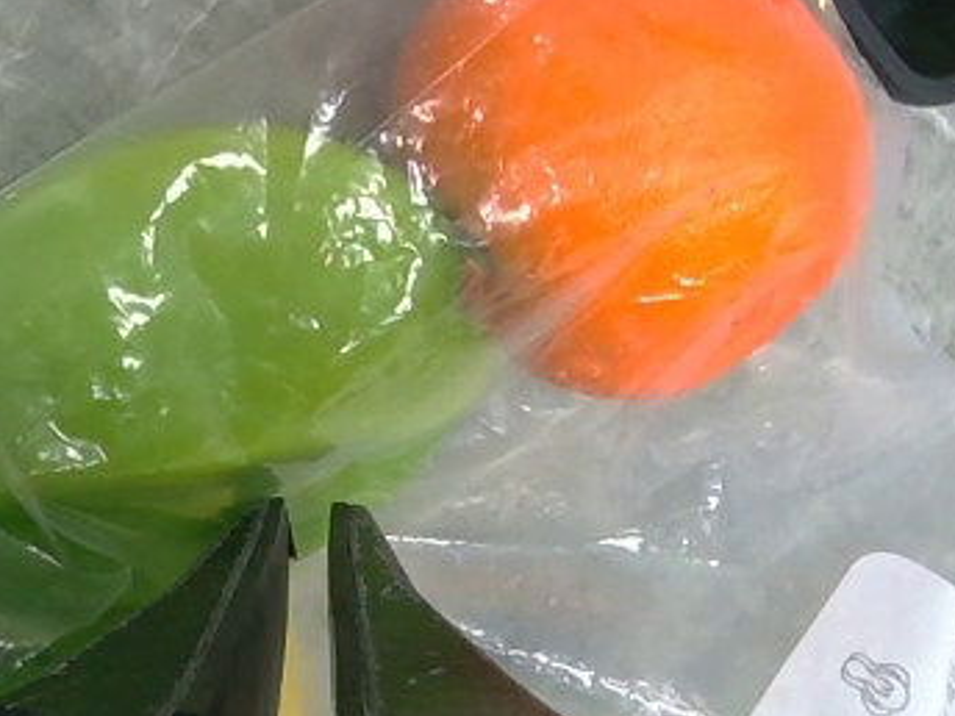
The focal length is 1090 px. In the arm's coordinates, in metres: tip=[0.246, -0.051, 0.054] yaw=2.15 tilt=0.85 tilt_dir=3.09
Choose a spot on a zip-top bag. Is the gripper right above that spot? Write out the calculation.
Zip-top bag: pixel (717, 514)
Spot straight below the gripper: (288, 515)
Offset right in the image ≈ 0.145 m
Offset up in the image ≈ -0.039 m
Image right, in the arm's axes = (cos(yaw), sin(yaw)) = (cos(2.15), sin(2.15)) = (-0.547, 0.837)
Image up, in the arm's axes = (-sin(yaw), cos(yaw)) = (-0.837, -0.547)
Move = offset right × image right + offset up × image up = 0.145 × (-0.547, 0.837) + (-0.039) × (-0.837, -0.547) = (-0.047, 0.143) m
New position = tip + move = (0.246, -0.051) + (-0.047, 0.143) = (0.199, 0.092) m
Distance to move = √((-0.047)² + 0.143²) = 0.151 m
Lined up (within 0.02 m)? 0.151 ≥ 0.02, so no
